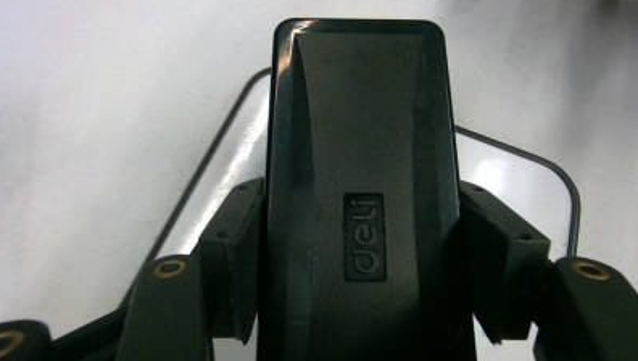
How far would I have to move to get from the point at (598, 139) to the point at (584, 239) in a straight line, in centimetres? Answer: The distance is about 5.4 cm.
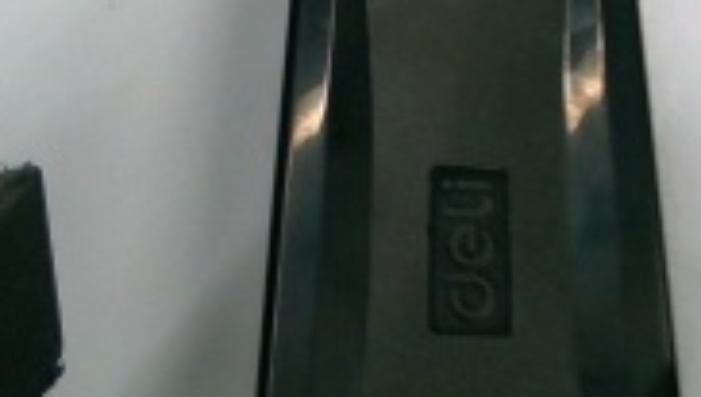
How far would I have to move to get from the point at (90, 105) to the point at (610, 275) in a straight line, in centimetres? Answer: The distance is about 8.7 cm.
